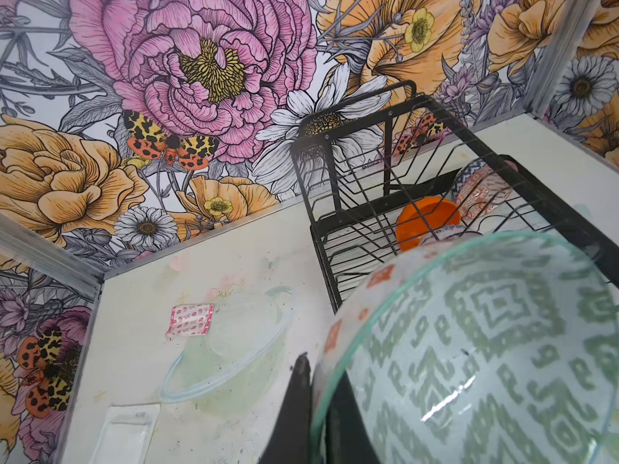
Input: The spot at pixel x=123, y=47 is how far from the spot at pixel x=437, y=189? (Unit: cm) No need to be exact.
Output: Roughly 56 cm in a straight line.
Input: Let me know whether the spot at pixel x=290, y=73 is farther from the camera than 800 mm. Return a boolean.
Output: False
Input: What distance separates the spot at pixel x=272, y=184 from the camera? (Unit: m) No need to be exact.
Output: It's 0.63 m away.
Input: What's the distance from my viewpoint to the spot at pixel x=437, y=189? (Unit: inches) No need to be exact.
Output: Its depth is about 19 in.
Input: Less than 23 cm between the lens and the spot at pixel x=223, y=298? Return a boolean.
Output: False
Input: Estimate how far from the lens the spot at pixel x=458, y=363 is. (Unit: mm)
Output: That's 128 mm.
